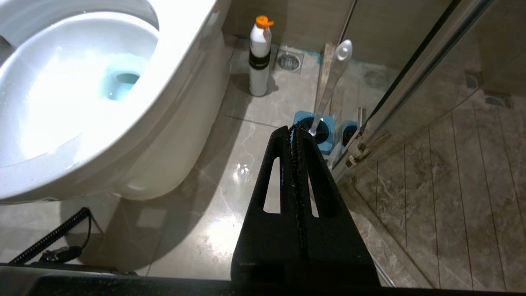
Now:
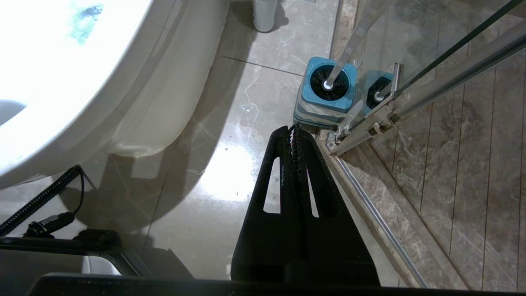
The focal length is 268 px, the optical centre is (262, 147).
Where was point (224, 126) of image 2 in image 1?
[223, 172]
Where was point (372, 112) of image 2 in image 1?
[346, 147]
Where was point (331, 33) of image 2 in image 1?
[314, 97]
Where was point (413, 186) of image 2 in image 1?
[397, 224]
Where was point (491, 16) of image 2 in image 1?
[405, 67]
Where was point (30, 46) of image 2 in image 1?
[74, 100]
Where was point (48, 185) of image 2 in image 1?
[58, 226]
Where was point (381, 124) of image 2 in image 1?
[355, 156]
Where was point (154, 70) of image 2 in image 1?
[173, 115]
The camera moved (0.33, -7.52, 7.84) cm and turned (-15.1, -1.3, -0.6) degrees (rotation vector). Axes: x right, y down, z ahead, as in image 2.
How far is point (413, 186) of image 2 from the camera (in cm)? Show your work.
Match in image 1: (397, 224)
Lens distortion: small
With the camera's turn undone = (397, 224) rotated by (15.1, 1.3, 0.6) degrees = (399, 153)
Shift in y = 153 − 186 = -33 px
Pixels from centre = 153 − 147 = 6 px
Depth = (focal length × move down − pixels from centre × move ahead) ÷ shift = (268 × (-7.52) − 6 × 7.84) ÷ (-33) = (-2015.36 − 47.04) ÷ (-33) = -2062.4 ÷ (-33) = 62.5 cm
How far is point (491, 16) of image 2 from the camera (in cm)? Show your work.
Match in image 1: (405, 67)
Lens distortion: small
With the camera's turn undone = (405, 67) rotated by (15.1, 1.3, 0.6) degrees = (433, -19)
Shift in x = 433 − 491 = -58 px
Pixels from centre = 433 − 262 = 171 px
Depth = (focal length × move right − pixels from centre × move ahead) ÷ shift = (268 × 0.33 − 171 × 7.84) ÷ (-58) = (88.44 − 1340.64) ÷ (-58) = -1252.2 ÷ (-58) = 21.6 cm
